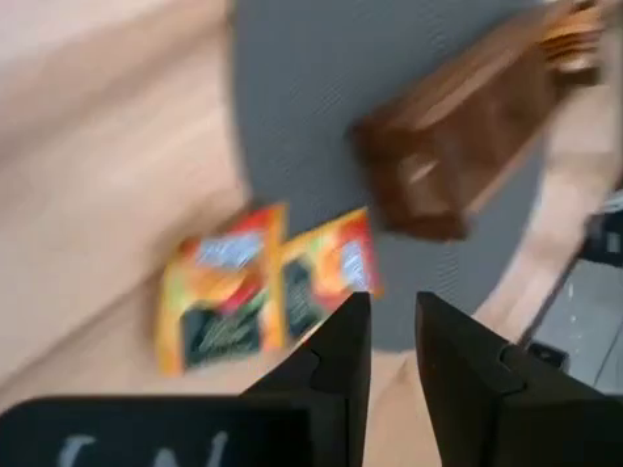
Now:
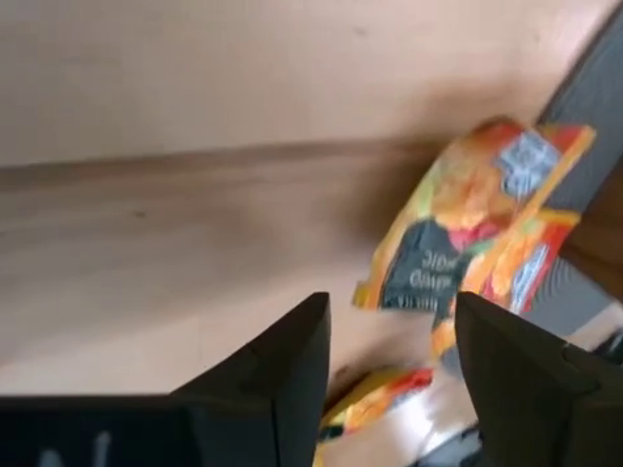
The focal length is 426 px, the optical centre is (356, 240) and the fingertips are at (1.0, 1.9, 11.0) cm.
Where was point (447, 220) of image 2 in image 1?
[215, 296]
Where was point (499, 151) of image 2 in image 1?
[195, 260]
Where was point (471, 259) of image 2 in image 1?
[261, 305]
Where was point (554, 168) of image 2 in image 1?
[264, 234]
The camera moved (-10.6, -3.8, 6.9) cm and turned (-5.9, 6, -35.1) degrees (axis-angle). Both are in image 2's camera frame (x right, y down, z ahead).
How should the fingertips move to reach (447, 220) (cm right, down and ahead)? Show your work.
Match in image 1: (215, 296)
Lens distortion: small
Without the rotation = (215, 296) rotated by (5.9, -6, 35.1) degrees = (172, 147)
Shift in x = 172 - 447 = -275 px
Pixels from centre = 172 - 356 = -184 px
Depth = (focal length * move right - pixels from centre * move ahead) / shift = (426 * (-10.6) - (-184) * 6.9) / (-275) = (-4515.6 - (-1269.6)) / (-275) = -3246 / (-275) = 11.8 cm
Right of the camera = (x - centre x) * depth / focal length = (447 - 356) * 11.8 / 426 = 2.5 cm
Down from the camera = (y - centre y) * depth / focal length = (220 - 240) * 11.8 / 426 = -0.6 cm
Offset = (right, down, depth) - fingertips = (2.5, -0.6, 11.8) - (1.0, 1.9, 11.0) = (1.5, -2.5, 0.8) cm
Is that point where the fingertips would close? no
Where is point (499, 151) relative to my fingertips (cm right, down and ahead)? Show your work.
Match in image 1: (195, 260)
Lens distortion: small
Without the rotation = (195, 260) rotated by (5.9, -6, 35.1) degrees = (175, 103)
Shift in x = 175 - 499 = -324 px
Pixels from centre = 175 - 356 = -181 px
Depth = (focal length * move right - pixels from centre * move ahead) / shift = (426 * (-10.6) - (-181) * 6.9) / (-324) = (-4515.6 - (-1248.9)) / (-324) = -3266.7 / (-324) = 10.1 cm
Right of the camera = (x - centre x) * depth / focal length = (499 - 356) * 10.1 / 426 = 3.4 cm
Down from the camera = (y - centre y) * depth / focal length = (151 - 240) * 10.1 / 426 = -2.1 cm
Offset = (right, down, depth) - fingertips = (3.4, -2.1, 10.1) - (1.0, 1.9, 11.0) = (2.4, -4.0, -0.9) cm
Is that point where the fingertips would close? no
